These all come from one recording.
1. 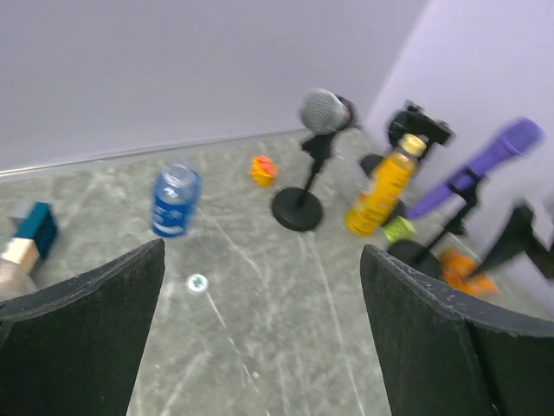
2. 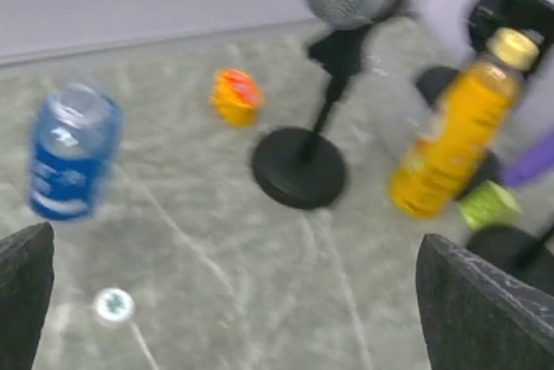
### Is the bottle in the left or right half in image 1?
Right.

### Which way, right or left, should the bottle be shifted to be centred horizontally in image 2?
Left.

